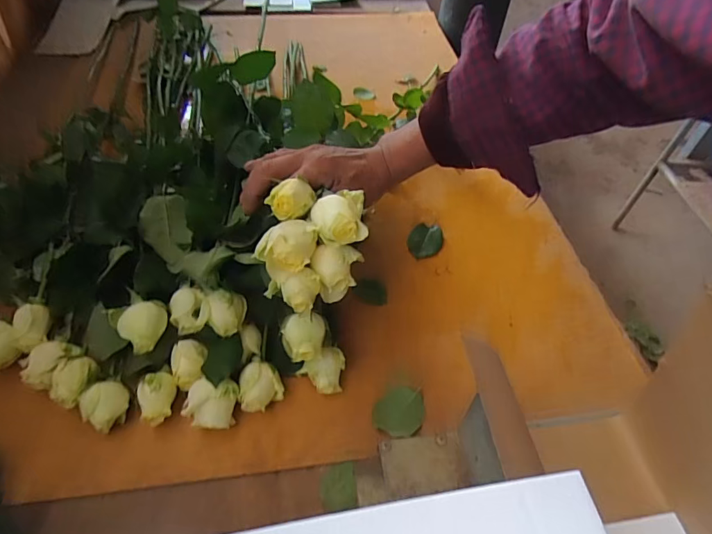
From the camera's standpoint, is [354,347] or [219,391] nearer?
[219,391]

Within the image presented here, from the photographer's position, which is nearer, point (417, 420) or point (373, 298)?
point (417, 420)

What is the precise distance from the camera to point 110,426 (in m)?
0.441

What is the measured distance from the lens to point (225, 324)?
1.509ft

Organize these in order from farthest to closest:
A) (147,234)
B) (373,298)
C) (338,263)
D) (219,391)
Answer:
(373,298) > (147,234) > (219,391) > (338,263)

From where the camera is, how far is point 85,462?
1.388ft

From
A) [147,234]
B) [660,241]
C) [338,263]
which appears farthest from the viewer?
[660,241]

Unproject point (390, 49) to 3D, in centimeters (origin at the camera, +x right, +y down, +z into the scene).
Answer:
(7.7, -49.0, 101.6)

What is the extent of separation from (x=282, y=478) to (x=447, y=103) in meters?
0.397

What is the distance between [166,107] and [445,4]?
2.317ft

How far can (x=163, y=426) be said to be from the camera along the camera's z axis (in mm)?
453

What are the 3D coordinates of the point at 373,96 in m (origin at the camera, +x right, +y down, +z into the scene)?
(0.033, -0.323, 0.852)

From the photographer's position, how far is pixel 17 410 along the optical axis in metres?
0.430

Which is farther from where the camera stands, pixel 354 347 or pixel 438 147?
pixel 354 347

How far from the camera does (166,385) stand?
0.454 metres

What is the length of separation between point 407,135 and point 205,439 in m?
0.366

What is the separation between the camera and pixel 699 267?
5.202ft

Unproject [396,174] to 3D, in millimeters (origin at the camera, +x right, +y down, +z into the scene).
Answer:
(41, -94, 458)

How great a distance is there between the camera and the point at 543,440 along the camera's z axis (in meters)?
0.454

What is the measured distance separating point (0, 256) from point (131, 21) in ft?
2.082

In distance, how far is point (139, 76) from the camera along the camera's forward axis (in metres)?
0.834

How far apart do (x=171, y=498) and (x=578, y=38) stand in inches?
21.24

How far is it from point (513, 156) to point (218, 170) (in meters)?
0.336
